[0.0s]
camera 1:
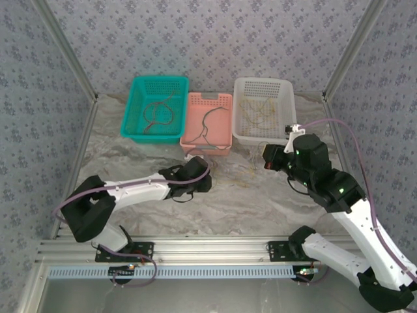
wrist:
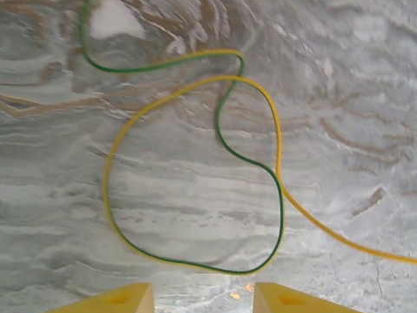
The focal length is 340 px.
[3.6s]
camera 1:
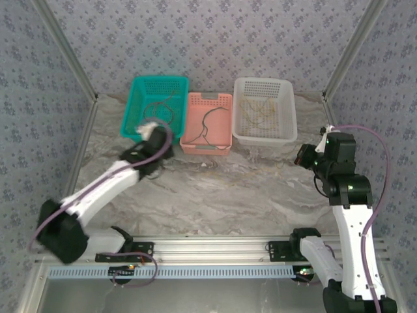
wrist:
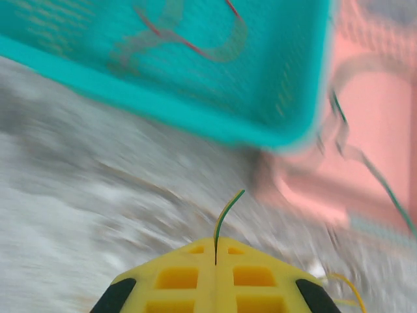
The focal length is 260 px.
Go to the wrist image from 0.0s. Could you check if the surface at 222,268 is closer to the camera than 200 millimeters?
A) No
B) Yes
B) Yes
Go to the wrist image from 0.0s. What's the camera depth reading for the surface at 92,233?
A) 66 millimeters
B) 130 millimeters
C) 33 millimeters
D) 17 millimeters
B) 130 millimeters
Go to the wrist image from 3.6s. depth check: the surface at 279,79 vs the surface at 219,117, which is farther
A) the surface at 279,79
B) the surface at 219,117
A) the surface at 279,79
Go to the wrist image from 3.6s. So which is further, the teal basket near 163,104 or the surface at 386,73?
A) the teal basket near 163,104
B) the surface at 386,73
B) the surface at 386,73
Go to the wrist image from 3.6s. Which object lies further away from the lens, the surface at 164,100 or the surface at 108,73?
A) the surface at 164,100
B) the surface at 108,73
B) the surface at 108,73
